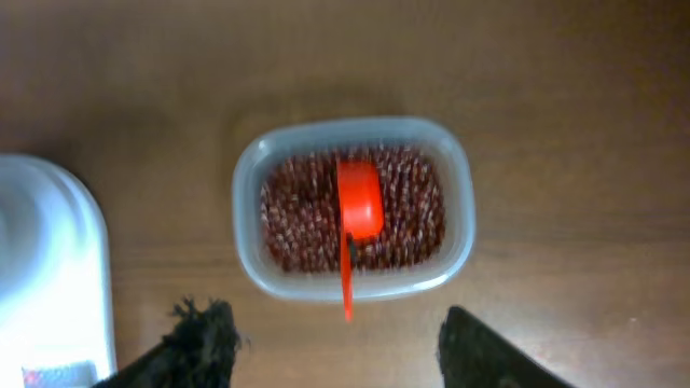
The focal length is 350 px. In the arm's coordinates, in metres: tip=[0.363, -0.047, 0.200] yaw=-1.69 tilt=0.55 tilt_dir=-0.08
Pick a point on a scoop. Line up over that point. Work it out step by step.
Scoop: pixel (358, 176)
Going straight down, the gripper lands at: (347, 274)
Offset right in the picture ~ 0.006 m
Offset up in the picture ~ 0.065 m
Picture right, in the arm's axes = (cos(yaw), sin(yaw)) = (cos(-1.69), sin(-1.69)) = (-0.119, -0.993)
Picture up, in the arm's axes = (-sin(yaw), cos(yaw)) = (0.993, -0.119)
Move = offset right * picture right + offset up * picture up = 0.006 * (-0.119, -0.993) + 0.065 * (0.993, -0.119) = (0.064, -0.014) m
Target = tip + move = (0.363, -0.047) + (0.064, -0.014) = (0.427, -0.061) m
Length of the move = sqrt(0.064**2 + (-0.014)**2) = 0.066 m
Lined up before the move (within 0.02 m)? 0.066 >= 0.02, so no
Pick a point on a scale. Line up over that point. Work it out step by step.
Scale: pixel (56, 306)
Going straight down, the gripper lands at: (347, 274)
Offset right in the picture ~ -0.240 m
Offset up in the picture ~ -0.037 m
Picture right, in the arm's axes = (cos(yaw), sin(yaw)) = (cos(-1.69), sin(-1.69)) = (-0.119, -0.993)
Picture up, in the arm's axes = (-sin(yaw), cos(yaw)) = (0.993, -0.119)
Move = offset right * picture right + offset up * picture up = -0.240 * (-0.119, -0.993) + (-0.037) * (0.993, -0.119) = (-0.008, 0.243) m
Target = tip + move = (0.363, -0.047) + (-0.008, 0.243) = (0.355, 0.196) m
Length of the move = sqrt((-0.008)**2 + 0.243**2) = 0.243 m
Lined up before the move (within 0.02 m)? 0.243 >= 0.02, so no
